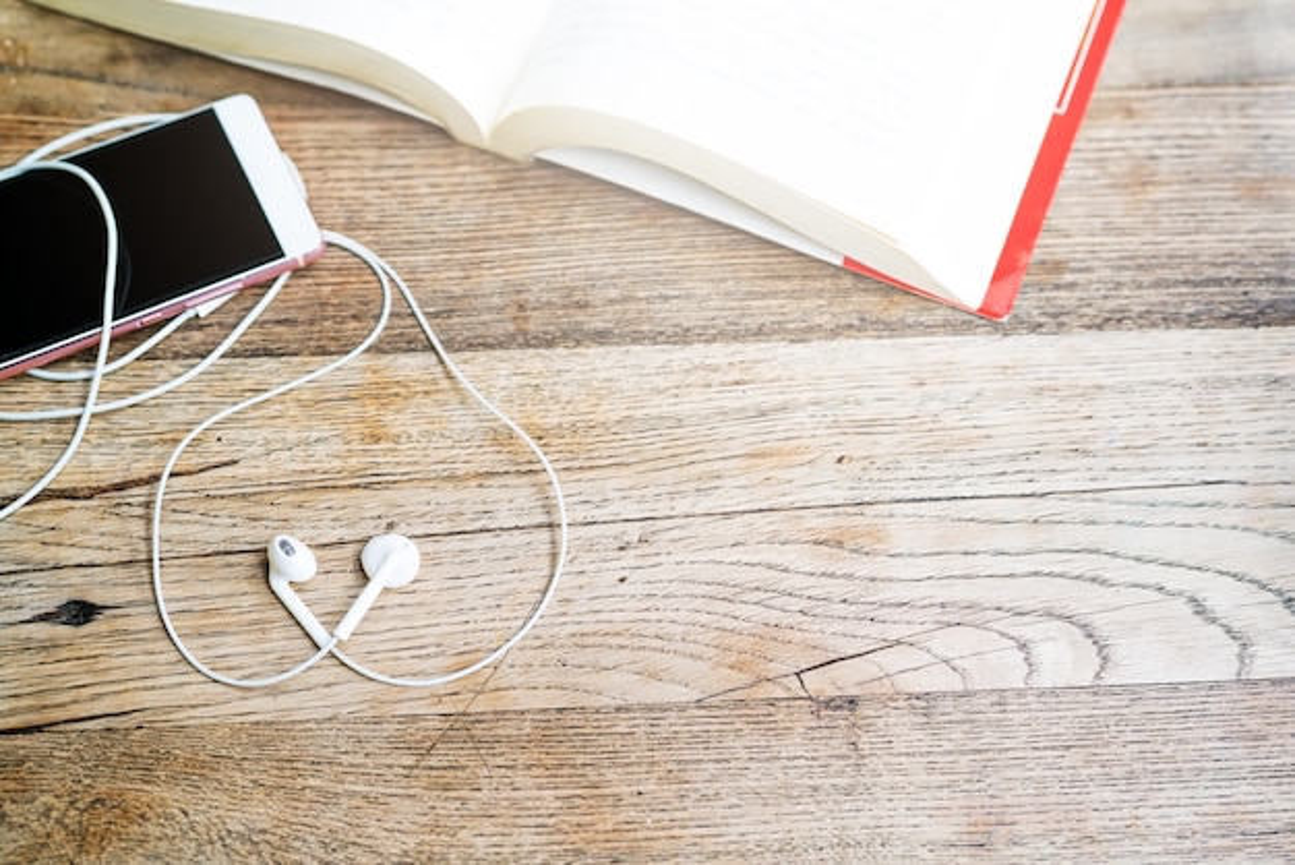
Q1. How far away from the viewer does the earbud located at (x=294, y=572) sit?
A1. Roughly 22.8 in

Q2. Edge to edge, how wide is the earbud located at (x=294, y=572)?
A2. Roughly 0.6 in

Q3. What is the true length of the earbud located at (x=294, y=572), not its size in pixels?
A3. Roughly 1.5 in

